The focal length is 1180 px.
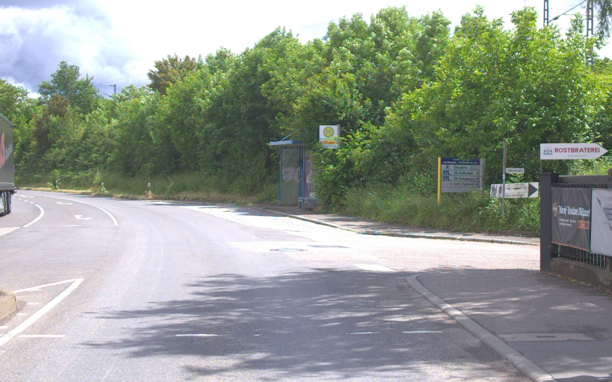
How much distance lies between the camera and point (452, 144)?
3802 cm

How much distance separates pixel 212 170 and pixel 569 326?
63.1 m

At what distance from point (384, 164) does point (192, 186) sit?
32.8 m

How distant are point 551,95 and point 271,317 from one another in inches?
1002

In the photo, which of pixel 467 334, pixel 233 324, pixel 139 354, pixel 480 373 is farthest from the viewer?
pixel 233 324

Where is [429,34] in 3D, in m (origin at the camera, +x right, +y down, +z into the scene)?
(4.43, -5.59, 42.28)

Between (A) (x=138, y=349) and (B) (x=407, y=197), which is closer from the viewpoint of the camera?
(A) (x=138, y=349)

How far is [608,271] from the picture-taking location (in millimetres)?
14869

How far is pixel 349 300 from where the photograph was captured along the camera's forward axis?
13.9 metres

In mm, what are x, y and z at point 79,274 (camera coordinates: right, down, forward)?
(-3410, 1255, 17700)

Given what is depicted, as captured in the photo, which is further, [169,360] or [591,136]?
[591,136]

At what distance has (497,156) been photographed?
37.5 m

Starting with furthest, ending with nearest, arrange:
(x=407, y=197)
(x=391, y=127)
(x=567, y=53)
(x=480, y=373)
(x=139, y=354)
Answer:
1. (x=391, y=127)
2. (x=407, y=197)
3. (x=567, y=53)
4. (x=139, y=354)
5. (x=480, y=373)

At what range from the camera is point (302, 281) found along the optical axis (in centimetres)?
1647

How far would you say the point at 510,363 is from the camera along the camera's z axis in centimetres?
930

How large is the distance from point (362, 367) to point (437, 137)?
104ft

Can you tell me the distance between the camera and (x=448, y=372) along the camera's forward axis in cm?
896

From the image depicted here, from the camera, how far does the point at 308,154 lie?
5245cm

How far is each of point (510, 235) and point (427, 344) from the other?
2325 centimetres

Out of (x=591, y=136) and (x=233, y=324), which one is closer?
(x=233, y=324)

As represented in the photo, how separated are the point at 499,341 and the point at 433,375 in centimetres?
166

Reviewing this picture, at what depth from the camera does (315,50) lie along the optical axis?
186 feet

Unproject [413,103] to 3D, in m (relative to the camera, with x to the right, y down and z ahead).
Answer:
(3.48, -2.82, 38.20)
